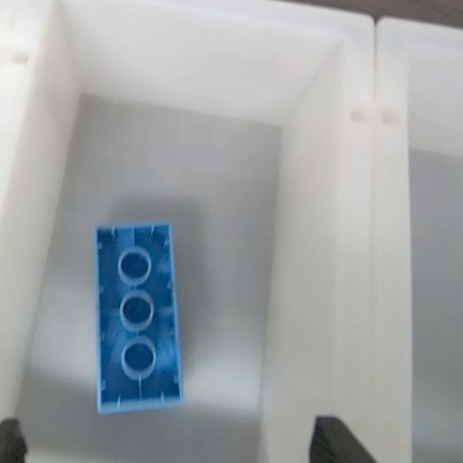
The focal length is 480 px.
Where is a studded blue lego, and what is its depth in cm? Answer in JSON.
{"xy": [138, 307], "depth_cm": 18.5}
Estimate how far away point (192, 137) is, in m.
0.230
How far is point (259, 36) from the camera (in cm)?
16.9
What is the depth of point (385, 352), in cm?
13.3
